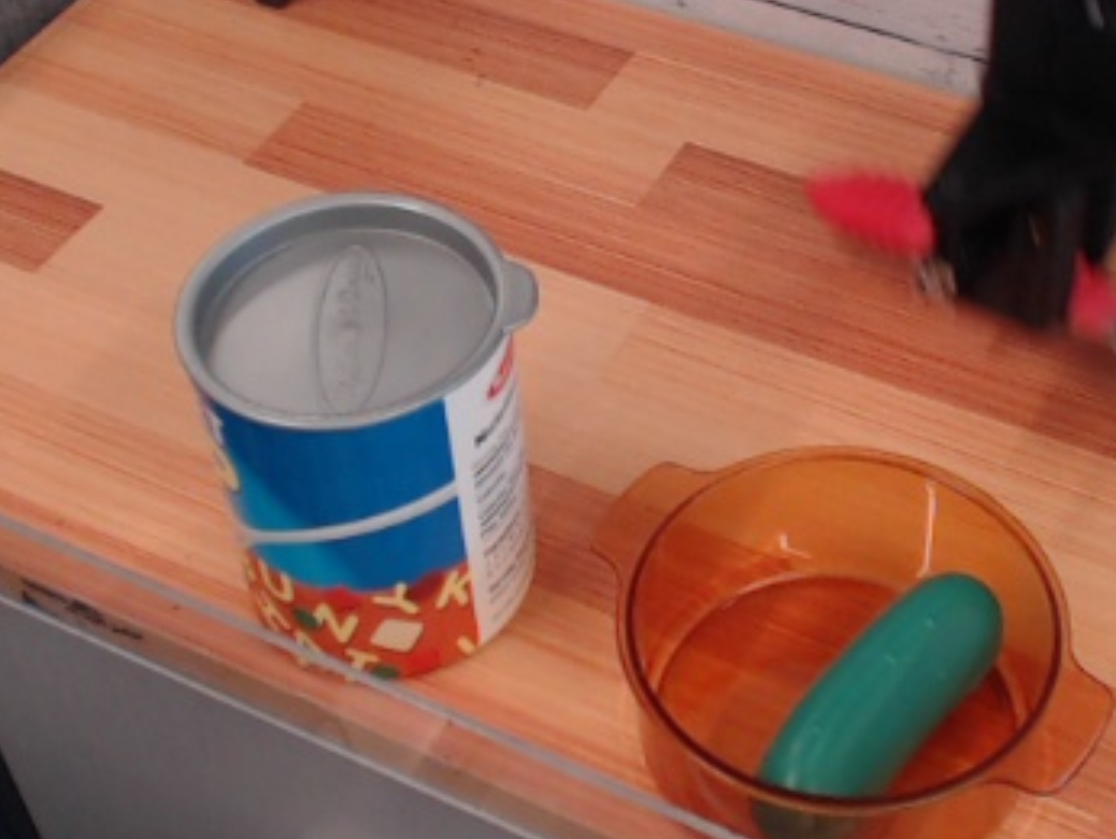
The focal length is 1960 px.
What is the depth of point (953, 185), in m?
0.40
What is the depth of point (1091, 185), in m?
0.46
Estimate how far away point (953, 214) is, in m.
0.40
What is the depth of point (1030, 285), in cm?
45.3
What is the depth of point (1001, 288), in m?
0.46
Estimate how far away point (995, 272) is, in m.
0.46
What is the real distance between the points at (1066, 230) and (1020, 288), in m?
0.03
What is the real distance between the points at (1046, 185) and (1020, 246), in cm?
1.7
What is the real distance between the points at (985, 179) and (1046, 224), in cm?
2.6
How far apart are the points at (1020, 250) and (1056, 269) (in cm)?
0.9
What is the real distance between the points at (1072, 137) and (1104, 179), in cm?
5.3
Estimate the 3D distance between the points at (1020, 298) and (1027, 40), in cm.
7.2
